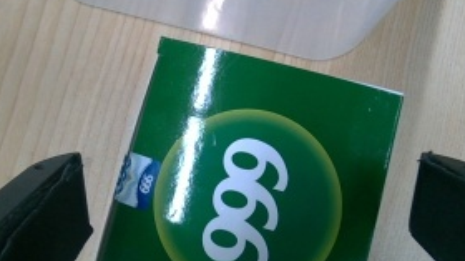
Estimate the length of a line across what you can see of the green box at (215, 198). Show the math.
Real size ≈ 7.5 cm
Edge pixels: (121, 176), (371, 236)
Size in the image = sqrt((371 - 121)^2 + (236 - 176)^2) = 257 px
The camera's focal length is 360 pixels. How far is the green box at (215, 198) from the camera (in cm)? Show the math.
Depth = focal length * real size / size in the image = 360 * 7.5 / 257 = 10.5 cm
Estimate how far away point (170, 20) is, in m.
0.19
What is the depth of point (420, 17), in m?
0.18
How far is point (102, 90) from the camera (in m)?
0.19
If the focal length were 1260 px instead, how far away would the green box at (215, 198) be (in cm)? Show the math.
Depth = focal length * real size / size in the image = 1260 * 7.5 / 257 = 36.8 cm
